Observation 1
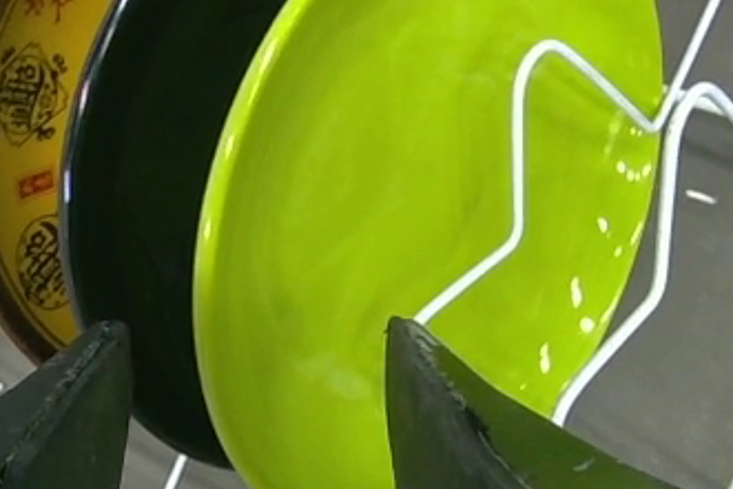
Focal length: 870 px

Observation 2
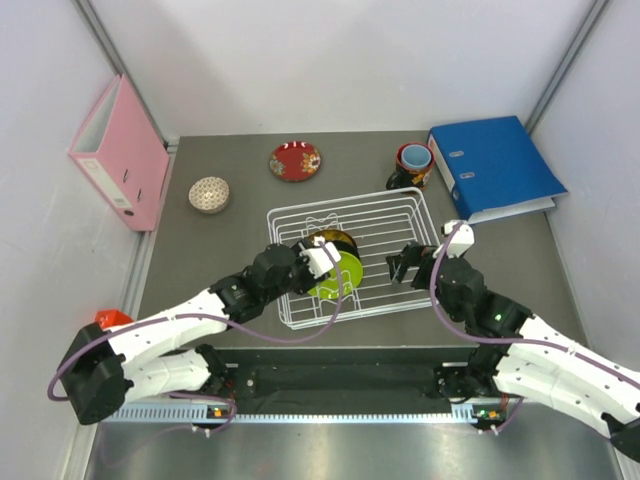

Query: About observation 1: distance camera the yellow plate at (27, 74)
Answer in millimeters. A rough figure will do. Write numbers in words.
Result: one hundred eighty-nine millimetres
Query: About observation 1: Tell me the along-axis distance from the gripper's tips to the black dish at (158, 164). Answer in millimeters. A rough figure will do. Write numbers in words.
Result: thirty-seven millimetres
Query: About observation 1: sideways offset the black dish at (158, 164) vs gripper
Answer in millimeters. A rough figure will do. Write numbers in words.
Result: left: nineteen millimetres
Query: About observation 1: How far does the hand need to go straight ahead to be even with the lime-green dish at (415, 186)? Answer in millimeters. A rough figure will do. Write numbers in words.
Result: forty-two millimetres
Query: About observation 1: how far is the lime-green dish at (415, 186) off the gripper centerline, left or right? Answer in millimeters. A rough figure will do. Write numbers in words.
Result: right: thirty-three millimetres
